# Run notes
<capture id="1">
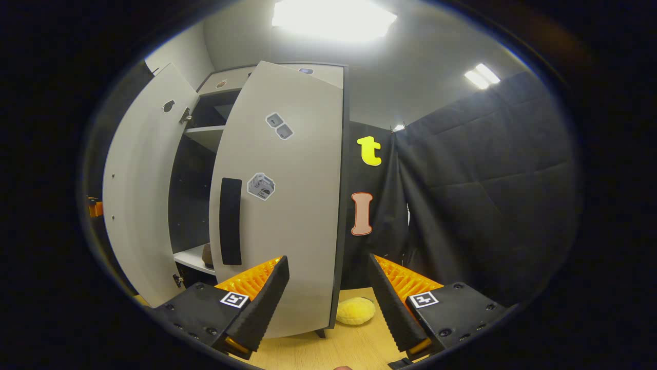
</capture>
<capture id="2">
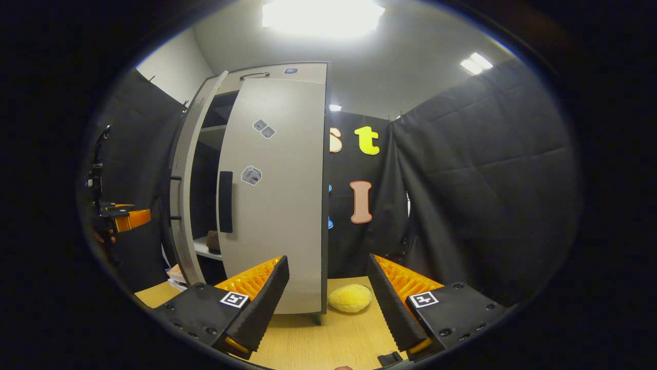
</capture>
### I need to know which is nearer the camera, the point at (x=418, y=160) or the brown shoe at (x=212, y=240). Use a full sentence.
Of the brown shoe at (x=212, y=240) and the point at (x=418, y=160), the one nearer the lens is the brown shoe at (x=212, y=240).

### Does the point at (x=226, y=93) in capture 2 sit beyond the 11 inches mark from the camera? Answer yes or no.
Yes

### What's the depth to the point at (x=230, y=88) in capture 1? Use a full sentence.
Along the camera's viewing axis, the point at (x=230, y=88) in capture 1 is 14.2 inches out.

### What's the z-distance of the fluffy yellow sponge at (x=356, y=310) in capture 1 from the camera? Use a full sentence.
The fluffy yellow sponge at (x=356, y=310) in capture 1 lies at roughly 17.4 inches from the camera.

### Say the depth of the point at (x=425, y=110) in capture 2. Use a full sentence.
The z-distance from the camera to the point at (x=425, y=110) in capture 2 is 31.8 inches.

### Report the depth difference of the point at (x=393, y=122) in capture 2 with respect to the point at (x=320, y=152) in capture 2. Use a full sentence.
The depth gap between the point at (x=320, y=152) in capture 2 and the farther point at (x=393, y=122) in capture 2 is 31.5 inches.

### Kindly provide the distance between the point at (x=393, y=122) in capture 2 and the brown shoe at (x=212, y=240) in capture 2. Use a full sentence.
The real-world distance between the point at (x=393, y=122) in capture 2 and the brown shoe at (x=212, y=240) in capture 2 is approximately 55.4 inches.

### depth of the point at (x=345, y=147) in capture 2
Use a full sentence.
The point at (x=345, y=147) in capture 2 appears at a camera distance of 41.9 inches.

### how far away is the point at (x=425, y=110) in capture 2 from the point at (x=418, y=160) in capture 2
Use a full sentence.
The direct distance between the point at (x=418, y=160) in capture 2 and the point at (x=425, y=110) in capture 2 works out to 15.0 inches.

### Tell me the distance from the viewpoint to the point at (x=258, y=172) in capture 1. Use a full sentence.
The point at (x=258, y=172) in capture 1 is at a depth of 11.0 inches.

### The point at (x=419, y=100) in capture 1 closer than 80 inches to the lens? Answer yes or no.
Yes

